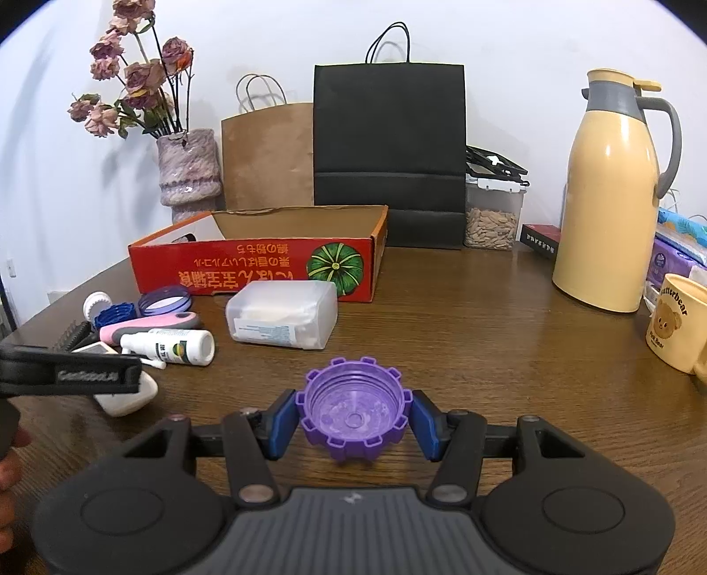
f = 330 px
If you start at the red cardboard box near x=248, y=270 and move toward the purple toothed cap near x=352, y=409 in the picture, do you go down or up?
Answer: down
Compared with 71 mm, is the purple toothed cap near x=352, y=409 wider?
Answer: nope
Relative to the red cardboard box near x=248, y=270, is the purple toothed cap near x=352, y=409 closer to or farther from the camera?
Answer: closer
